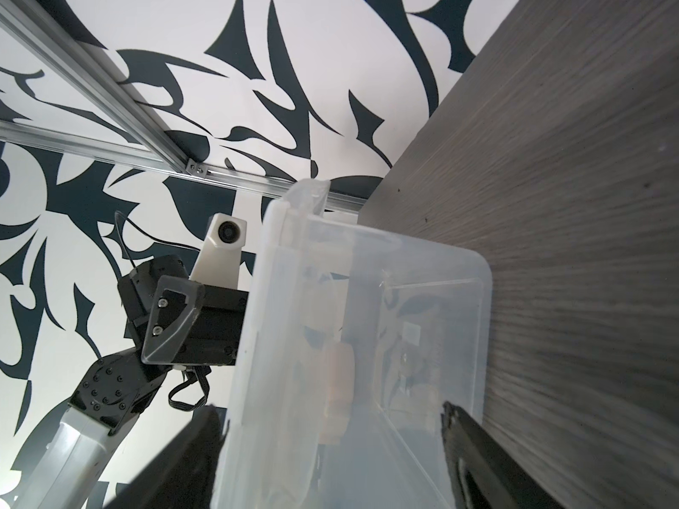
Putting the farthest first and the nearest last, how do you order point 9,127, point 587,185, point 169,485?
point 9,127
point 587,185
point 169,485

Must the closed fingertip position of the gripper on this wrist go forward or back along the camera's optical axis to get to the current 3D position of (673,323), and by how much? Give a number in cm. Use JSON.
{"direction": "back", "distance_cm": 2.7}

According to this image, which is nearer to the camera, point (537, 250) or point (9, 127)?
point (537, 250)

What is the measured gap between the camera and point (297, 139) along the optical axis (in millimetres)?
464

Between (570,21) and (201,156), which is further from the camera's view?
(201,156)

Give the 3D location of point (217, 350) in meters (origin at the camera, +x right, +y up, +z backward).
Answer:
(-0.104, -0.077, -0.245)

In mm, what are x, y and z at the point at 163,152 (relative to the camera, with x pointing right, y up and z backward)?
(-327, 176, -532)

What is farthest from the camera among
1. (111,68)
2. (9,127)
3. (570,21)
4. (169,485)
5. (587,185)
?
(9,127)

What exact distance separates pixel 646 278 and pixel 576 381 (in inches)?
1.37

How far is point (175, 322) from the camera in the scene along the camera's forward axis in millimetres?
207

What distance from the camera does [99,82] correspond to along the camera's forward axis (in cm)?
37.7

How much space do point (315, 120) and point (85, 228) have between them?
575 mm

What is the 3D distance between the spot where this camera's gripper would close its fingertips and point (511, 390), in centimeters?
7.1

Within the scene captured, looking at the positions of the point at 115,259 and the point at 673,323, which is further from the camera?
the point at 115,259

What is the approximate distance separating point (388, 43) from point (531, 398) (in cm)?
27.8

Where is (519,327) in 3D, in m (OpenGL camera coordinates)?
(0.074, -0.028, -0.116)

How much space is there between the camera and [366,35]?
0.258 metres

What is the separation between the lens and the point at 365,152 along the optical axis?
18.05 inches

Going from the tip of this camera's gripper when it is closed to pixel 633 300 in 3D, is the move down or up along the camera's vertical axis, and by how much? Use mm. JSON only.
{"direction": "up", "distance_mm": 40}

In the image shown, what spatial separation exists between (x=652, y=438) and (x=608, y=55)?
0.112 m

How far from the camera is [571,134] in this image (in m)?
0.108

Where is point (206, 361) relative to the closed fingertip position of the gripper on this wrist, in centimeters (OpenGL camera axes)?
(-11.3, -3.3, -14.7)

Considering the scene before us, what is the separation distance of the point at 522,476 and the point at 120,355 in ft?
1.170

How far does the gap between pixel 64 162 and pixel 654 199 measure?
90.1 centimetres

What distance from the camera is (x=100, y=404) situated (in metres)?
0.286

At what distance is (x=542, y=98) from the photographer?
12.8 centimetres

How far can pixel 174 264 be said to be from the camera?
323mm
